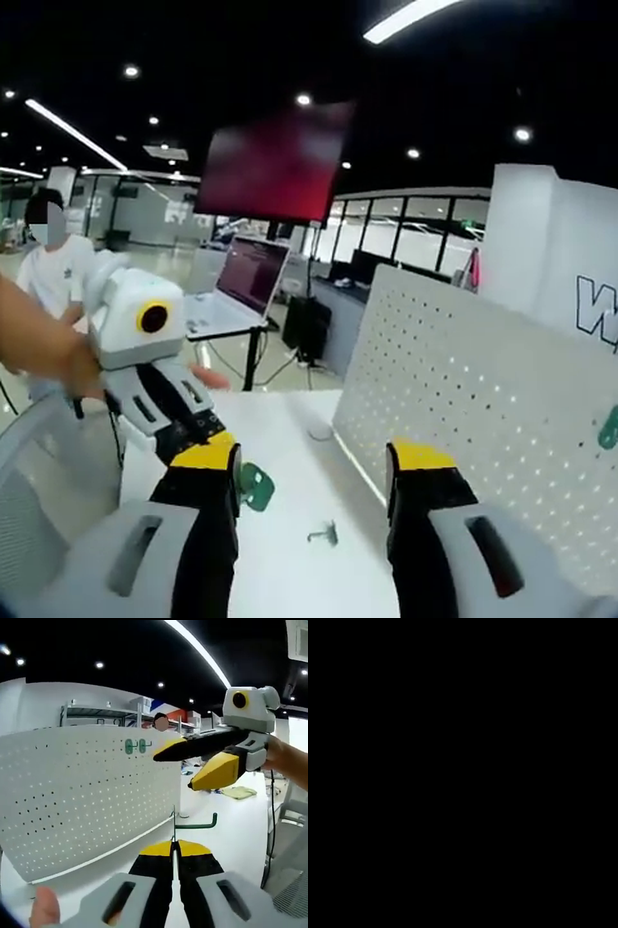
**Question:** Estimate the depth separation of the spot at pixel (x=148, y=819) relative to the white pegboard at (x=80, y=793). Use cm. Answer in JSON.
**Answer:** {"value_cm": 19}

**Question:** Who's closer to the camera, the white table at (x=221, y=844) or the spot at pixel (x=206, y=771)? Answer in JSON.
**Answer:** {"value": "spot at pixel (x=206, y=771)"}

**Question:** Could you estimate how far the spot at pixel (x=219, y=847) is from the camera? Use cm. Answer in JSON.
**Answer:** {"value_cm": 35}

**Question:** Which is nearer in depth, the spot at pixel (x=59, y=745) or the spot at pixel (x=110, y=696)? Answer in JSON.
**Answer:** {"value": "spot at pixel (x=59, y=745)"}

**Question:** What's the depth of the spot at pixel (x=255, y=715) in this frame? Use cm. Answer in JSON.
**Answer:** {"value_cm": 12}

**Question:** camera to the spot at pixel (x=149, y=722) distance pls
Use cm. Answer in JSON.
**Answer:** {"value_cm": 333}

